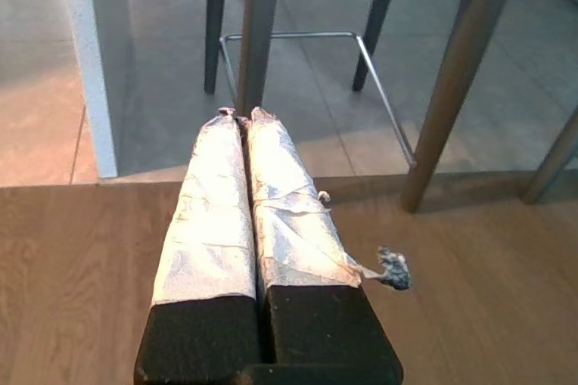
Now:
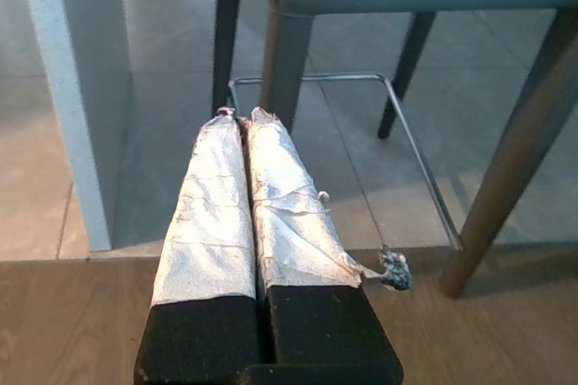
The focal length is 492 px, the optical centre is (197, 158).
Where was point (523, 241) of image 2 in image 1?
[474, 171]
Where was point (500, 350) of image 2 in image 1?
[449, 251]
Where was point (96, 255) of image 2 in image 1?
[104, 181]
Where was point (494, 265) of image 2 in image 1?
[448, 189]
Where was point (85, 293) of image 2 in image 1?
[95, 209]
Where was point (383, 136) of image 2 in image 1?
[357, 89]
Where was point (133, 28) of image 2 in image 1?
[133, 1]
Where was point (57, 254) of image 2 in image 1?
[70, 180]
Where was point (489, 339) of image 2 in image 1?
[440, 243]
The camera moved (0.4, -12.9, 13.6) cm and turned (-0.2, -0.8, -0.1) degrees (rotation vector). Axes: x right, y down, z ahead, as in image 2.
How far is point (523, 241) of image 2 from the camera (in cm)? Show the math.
In image 1: (474, 171)
Lens distortion: small
Without the rotation = (474, 171) rotated by (0.2, 0.8, 0.1) degrees = (483, 170)
Parallax in y = 170 - 241 = -71 px
Pixels from centre = 170 - 158 = 12 px
Depth = (focal length × move down - pixels from centre × move ahead) / parallax = (492 × (-12.9) - 12 × 13.6) / (-71) = (-6346.8 - 163.2) / (-71) = -6510 / (-71) = 91.7 cm
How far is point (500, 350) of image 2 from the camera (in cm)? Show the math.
In image 1: (449, 251)
Lens distortion: small
Without the rotation = (449, 251) rotated by (0.2, 0.8, 0.1) degrees = (457, 250)
Parallax in y = 250 - 350 = -100 px
Pixels from centre = 250 - 158 = 92 px
Depth = (focal length × move down - pixels from centre × move ahead) / parallax = (492 × (-12.9) - 92 × 13.6) / (-100) = (-6346.8 - 1251.2) / (-100) = -7598 / (-100) = 76.0 cm
